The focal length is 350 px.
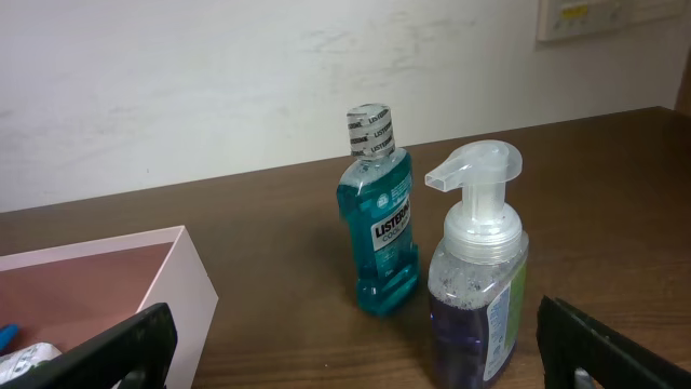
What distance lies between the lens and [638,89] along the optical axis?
0.60 meters

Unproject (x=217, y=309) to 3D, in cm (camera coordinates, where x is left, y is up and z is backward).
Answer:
(12.4, -11.6, -34.7)

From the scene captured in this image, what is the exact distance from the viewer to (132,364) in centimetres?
7.0

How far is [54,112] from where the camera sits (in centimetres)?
57.4

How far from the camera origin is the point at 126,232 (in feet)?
1.69

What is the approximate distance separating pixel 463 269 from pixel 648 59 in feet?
2.10

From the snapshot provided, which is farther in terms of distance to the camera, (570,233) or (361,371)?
(570,233)

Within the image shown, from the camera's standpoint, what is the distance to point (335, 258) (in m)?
0.39

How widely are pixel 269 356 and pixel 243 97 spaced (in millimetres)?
420

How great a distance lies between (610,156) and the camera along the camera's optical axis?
19.14 inches

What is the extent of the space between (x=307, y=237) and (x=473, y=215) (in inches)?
10.82

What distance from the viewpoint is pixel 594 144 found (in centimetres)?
52.6

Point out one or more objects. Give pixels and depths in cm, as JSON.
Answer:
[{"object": "teal mouthwash bottle", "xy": [377, 226], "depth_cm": 26.5}]

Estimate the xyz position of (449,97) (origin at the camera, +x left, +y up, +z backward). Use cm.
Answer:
(-18.1, 16.1, -59.0)

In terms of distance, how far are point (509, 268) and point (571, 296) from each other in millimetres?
152

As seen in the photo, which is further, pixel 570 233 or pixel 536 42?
pixel 536 42

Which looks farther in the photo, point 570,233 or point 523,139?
point 523,139

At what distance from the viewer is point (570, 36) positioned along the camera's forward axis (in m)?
0.55
